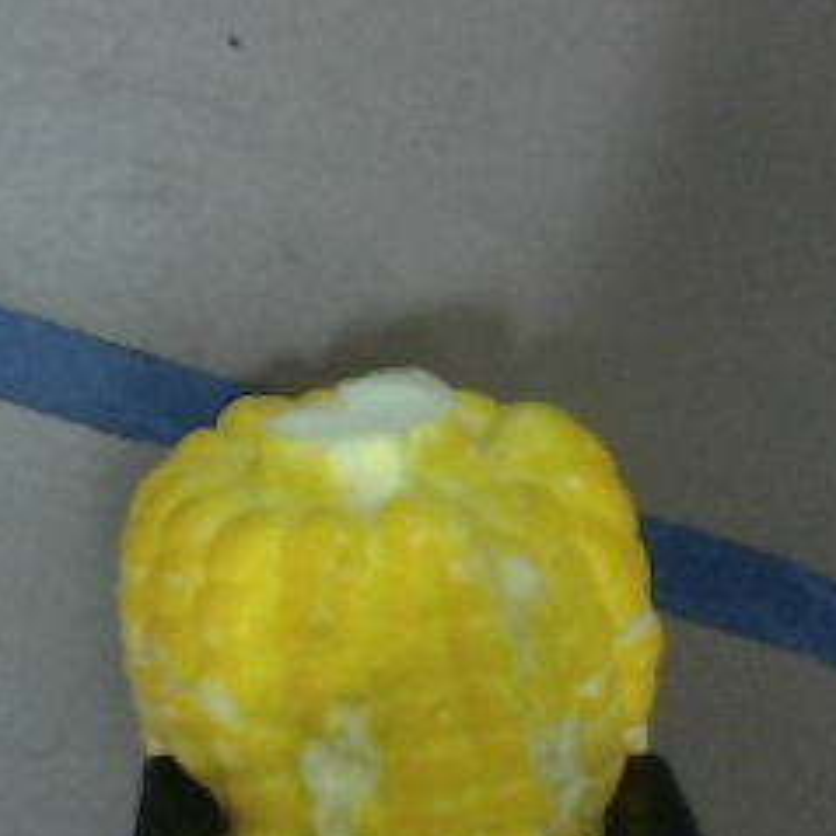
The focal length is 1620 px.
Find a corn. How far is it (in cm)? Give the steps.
Position in the image: (386, 620)
Opposite edges: (145, 739), (645, 739)
Size in the image = 645 - 145 = 500 px
Real size ≈ 4.3 cm
Distance from the camera = focal length * real size / size in the image = 1620 * 4.3 / 500 = 13.9 cm
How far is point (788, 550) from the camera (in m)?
0.173
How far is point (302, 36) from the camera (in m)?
0.164
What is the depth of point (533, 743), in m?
0.131
